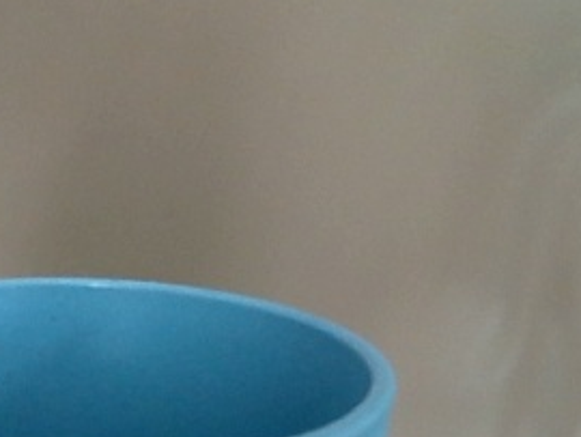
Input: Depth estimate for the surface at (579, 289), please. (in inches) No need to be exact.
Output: 27
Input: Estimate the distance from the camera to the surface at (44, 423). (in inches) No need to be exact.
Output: 5
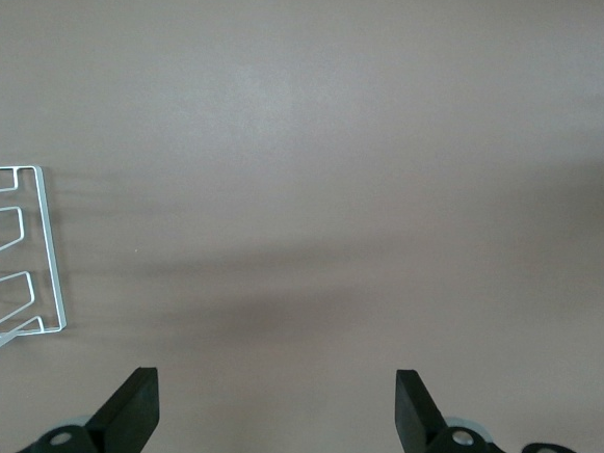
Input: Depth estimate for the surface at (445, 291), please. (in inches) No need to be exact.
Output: 24
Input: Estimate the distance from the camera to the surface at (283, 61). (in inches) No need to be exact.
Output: 21
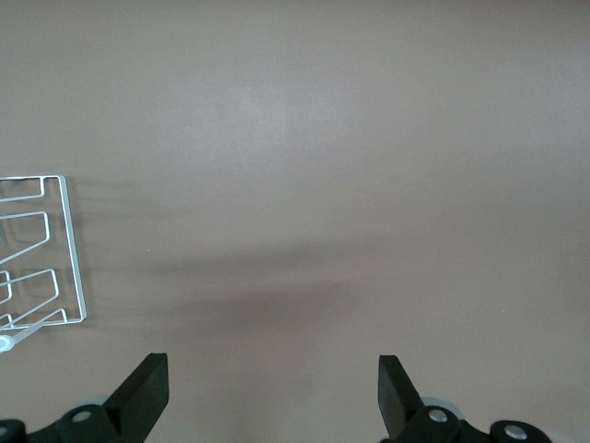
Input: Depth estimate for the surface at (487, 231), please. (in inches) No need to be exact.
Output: 24
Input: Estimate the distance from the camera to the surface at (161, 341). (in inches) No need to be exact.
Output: 23
